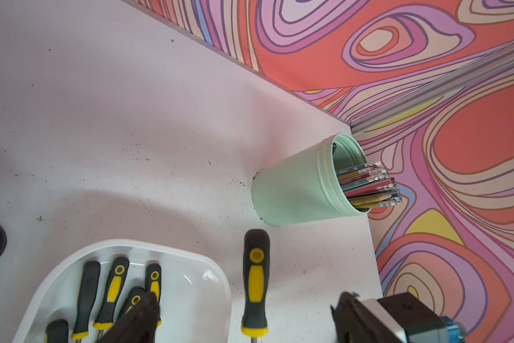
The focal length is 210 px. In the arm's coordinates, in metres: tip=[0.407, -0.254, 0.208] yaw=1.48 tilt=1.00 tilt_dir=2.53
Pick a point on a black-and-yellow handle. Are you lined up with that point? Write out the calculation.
Black-and-yellow handle: at (117, 277)
Going straight down, the gripper lands at: (145, 283)
Gap right in the picture ≈ -0.029 m
Gap up in the picture ≈ 0.005 m
Picture right, in the arm's axes = (cos(yaw), sin(yaw)) = (cos(1.48), sin(1.48)) = (0.091, 0.996)
Picture up, in the arm's axes = (-sin(yaw), cos(yaw)) = (-0.996, 0.091)
Move = gap right × picture right + gap up × picture up = -0.029 × (0.091, 0.996) + 0.005 × (-0.996, 0.091) = (-0.008, -0.028) m
New position = tip + move = (0.407, -0.254) + (-0.008, -0.028) = (0.399, -0.282) m
Length of the move = √((-0.008)² + (-0.028)²) = 0.029 m
Lined up (within 0.02 m)? 0.029 ≥ 0.02, so no
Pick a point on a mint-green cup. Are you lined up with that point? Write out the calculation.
Mint-green cup: at (296, 191)
Going straight down, the gripper lands at: (145, 283)
Gap right in the picture ≈ 0.158 m
Gap up in the picture ≈ 0.107 m
Picture right, in the arm's axes = (cos(yaw), sin(yaw)) = (cos(1.48), sin(1.48)) = (0.091, 0.996)
Picture up, in the arm's axes = (-sin(yaw), cos(yaw)) = (-0.996, 0.091)
Move = gap right × picture right + gap up × picture up = 0.158 × (0.091, 0.996) + 0.107 × (-0.996, 0.091) = (-0.092, 0.167) m
New position = tip + move = (0.407, -0.254) + (-0.092, 0.167) = (0.315, -0.087) m
Length of the move = √((-0.092)² + 0.167²) = 0.191 m
Lined up (within 0.02 m)? 0.191 ≥ 0.02, so no
